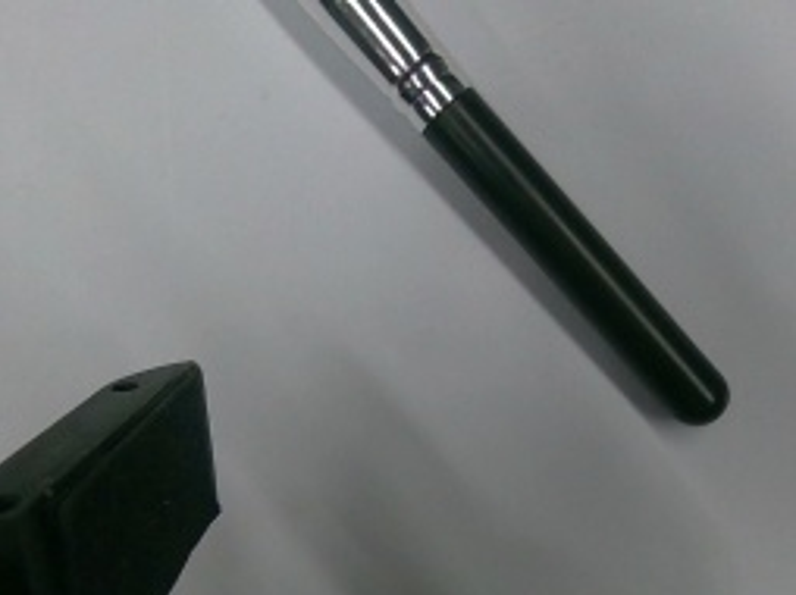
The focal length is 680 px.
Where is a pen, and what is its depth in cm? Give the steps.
Pixel: (634, 320)
Edge pixels: (499, 218), (548, 174)
Size in the image = √((548 - 499)² + (218 - 174)²) = 66 px
Actual size ≈ 1.1 cm
Distance from the camera = focal length · actual size / size in the image = 680 · 1.1 / 66 = 11.3 cm
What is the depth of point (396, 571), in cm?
13.3
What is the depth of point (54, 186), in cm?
12.2
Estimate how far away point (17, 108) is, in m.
0.12
